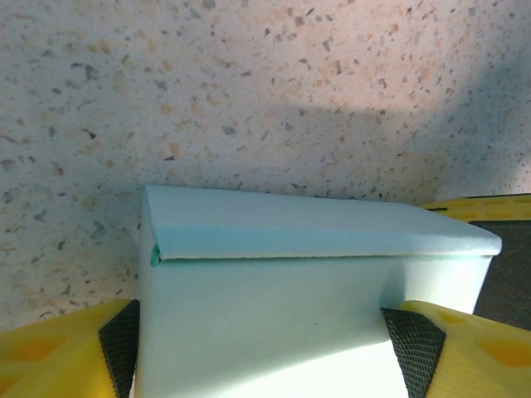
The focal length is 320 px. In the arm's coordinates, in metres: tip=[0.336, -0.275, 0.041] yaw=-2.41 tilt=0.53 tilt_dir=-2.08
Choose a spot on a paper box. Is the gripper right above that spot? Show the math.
Paper box: at (307, 240)
Going straight down, the gripper lands at: (269, 317)
Gap right in the picture ≈ 0.003 m
Gap up in the picture ≈ 0.028 m
Picture right, in the arm's axes = (cos(yaw), sin(yaw)) = (cos(-2.41), sin(-2.41)) = (-0.744, -0.668)
Picture up, in the arm's axes = (-sin(yaw), cos(yaw)) = (0.668, -0.744)
Move = gap right · picture right + gap up · picture up = 0.003 · (-0.744, -0.668) + 0.028 · (0.668, -0.744) = (0.016, -0.023) m
Target = tip + move = (0.336, -0.275) + (0.016, -0.023) = (0.352, -0.298) m
Distance to move = √(0.016² + (-0.023)²) = 0.028 m
Lined up (within 0.02 m)? 0.028 ≥ 0.02, so no
